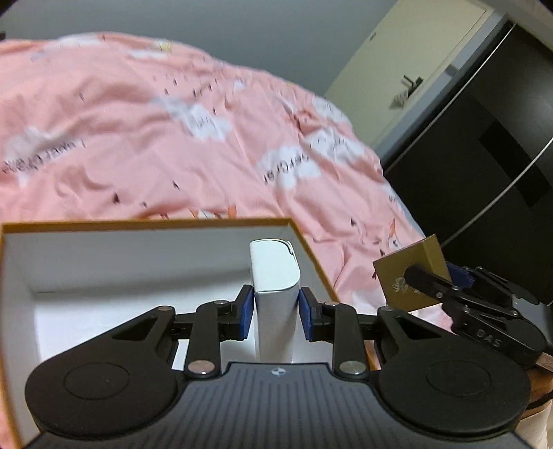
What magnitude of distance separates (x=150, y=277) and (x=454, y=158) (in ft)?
6.57

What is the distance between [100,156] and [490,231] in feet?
6.71

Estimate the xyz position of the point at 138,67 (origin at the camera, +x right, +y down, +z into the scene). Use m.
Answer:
(-0.350, -0.411, 0.478)

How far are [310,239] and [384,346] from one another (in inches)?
13.81

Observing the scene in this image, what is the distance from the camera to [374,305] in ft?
1.29

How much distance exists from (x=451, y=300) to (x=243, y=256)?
0.755ft

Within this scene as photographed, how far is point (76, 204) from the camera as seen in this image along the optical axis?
28.0cm

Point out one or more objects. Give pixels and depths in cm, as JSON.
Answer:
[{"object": "cream door", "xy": [415, 52], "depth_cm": 156.3}, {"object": "black wardrobe", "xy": [484, 155], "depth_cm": 132.7}, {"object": "gold box", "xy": [397, 276], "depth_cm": 22.2}, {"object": "white carton", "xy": [275, 276], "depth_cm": 13.0}]

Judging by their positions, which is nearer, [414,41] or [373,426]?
[373,426]

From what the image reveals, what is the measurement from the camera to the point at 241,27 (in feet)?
4.82

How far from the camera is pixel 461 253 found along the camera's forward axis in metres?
1.55

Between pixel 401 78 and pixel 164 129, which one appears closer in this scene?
pixel 164 129

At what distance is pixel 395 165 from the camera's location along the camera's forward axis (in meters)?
1.91

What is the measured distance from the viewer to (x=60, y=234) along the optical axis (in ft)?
0.48

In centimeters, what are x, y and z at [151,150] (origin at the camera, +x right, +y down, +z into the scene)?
(-22.3, -14.3, 40.0)

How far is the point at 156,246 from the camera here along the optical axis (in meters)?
0.22

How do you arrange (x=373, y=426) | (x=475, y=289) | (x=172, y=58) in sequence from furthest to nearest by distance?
(x=172, y=58), (x=475, y=289), (x=373, y=426)

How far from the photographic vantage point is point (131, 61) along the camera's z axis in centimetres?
47.7
